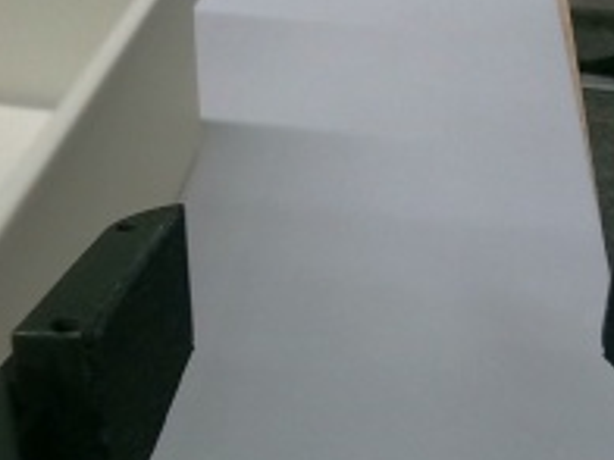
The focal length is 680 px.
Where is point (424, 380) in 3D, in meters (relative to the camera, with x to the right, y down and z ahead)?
(0.031, 0.040, 0.180)

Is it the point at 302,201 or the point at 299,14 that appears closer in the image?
the point at 302,201

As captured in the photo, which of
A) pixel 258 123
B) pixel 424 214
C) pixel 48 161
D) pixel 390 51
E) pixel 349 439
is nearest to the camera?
pixel 48 161

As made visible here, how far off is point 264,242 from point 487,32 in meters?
0.144

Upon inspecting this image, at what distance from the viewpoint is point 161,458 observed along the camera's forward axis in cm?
16.9

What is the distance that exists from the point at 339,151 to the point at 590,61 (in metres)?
1.181

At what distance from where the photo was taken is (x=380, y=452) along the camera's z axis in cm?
16.8

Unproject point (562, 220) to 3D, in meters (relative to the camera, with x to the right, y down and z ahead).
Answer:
(0.082, -0.003, 0.214)

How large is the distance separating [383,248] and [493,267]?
0.110 feet

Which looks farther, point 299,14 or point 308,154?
point 299,14

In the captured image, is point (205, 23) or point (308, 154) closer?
point (308, 154)

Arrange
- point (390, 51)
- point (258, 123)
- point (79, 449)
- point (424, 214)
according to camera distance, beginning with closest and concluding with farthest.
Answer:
point (79, 449), point (424, 214), point (258, 123), point (390, 51)

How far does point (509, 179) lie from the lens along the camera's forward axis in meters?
0.226

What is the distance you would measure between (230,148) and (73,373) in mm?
177

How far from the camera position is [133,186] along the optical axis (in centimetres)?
17.7

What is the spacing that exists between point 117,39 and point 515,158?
0.144 meters

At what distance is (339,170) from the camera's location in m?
0.231

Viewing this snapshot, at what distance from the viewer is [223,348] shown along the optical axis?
7.39 inches

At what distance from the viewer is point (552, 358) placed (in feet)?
0.599

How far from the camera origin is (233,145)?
241 mm

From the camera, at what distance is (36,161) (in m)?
0.123

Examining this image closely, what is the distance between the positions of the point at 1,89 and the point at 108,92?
0.132 m

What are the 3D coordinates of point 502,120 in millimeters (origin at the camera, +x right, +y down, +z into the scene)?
(72, -40, 246)
